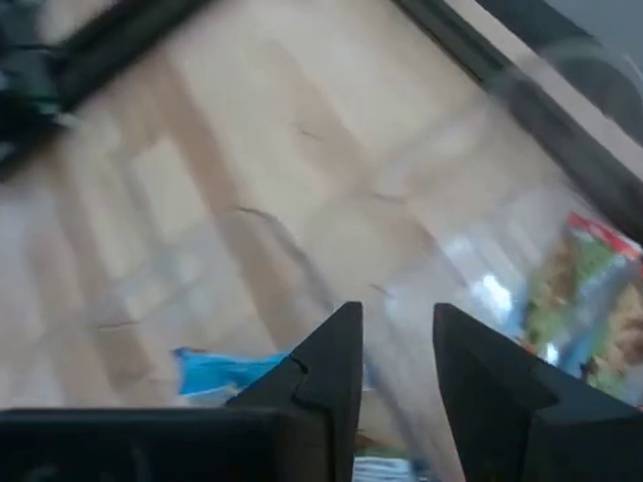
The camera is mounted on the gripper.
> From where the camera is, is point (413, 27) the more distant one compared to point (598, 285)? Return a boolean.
True
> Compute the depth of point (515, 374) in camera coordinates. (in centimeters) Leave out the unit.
7
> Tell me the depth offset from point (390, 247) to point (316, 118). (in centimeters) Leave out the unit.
5
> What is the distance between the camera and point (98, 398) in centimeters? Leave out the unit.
34
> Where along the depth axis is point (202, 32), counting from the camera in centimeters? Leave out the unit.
42
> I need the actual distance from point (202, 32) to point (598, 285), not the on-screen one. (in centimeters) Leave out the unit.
40
